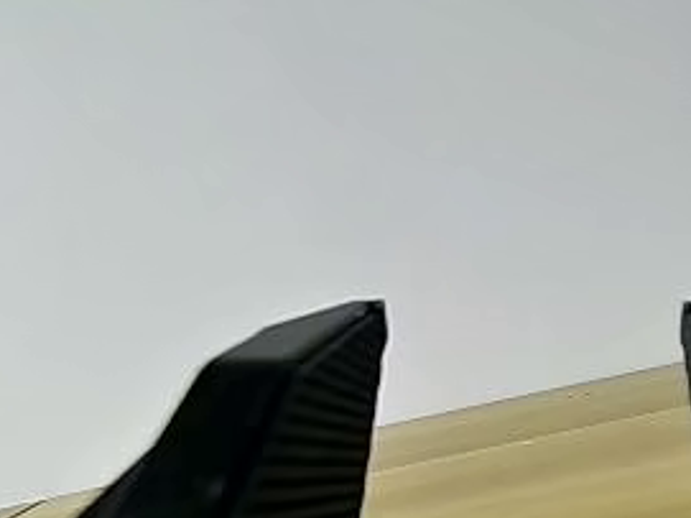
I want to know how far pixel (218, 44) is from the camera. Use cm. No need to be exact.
Close to 69 cm.

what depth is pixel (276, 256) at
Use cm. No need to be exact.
Maybe 72 cm.

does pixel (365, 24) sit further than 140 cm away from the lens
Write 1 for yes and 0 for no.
0

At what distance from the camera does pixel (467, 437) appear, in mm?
Its depth is about 647 mm.

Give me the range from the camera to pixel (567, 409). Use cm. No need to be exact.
Estimated at 64 cm.

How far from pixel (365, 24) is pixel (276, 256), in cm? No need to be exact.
roughly 22 cm

